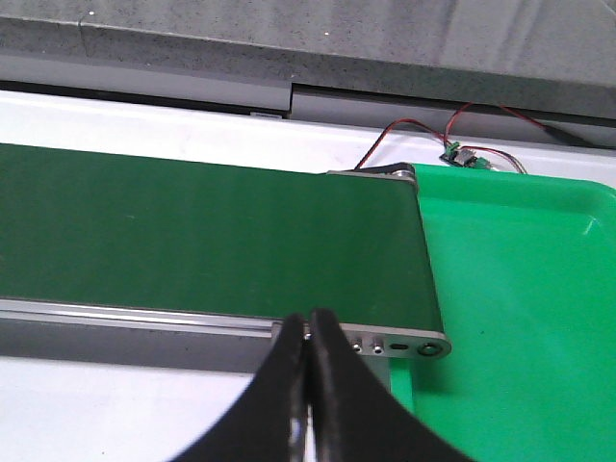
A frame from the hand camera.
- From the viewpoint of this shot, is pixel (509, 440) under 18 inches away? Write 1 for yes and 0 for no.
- 1
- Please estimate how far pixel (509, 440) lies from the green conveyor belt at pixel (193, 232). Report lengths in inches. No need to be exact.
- Somewhere around 10 inches.
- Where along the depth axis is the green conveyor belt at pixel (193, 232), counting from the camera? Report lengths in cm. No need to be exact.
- Looks like 34 centimetres.
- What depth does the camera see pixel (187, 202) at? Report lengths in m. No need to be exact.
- About 0.36 metres from the camera.
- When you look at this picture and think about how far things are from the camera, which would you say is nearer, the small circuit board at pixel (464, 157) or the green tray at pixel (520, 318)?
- That's the green tray.
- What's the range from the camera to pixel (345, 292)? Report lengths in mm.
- The camera is 315 millimetres from pixel (345, 292).
